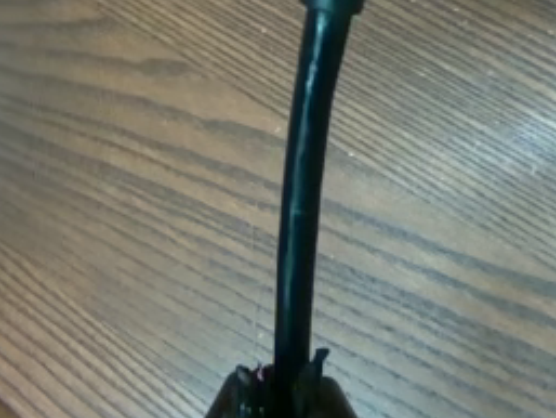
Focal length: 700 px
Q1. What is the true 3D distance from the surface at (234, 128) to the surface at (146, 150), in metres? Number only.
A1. 0.044

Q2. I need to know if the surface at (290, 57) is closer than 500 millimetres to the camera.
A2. yep

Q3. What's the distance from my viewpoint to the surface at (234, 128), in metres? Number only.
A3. 0.295

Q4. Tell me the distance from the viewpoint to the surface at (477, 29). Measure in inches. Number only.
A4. 10.1

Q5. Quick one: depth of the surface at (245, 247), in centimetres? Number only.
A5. 29.5

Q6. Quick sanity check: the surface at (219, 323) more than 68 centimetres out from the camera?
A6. nope

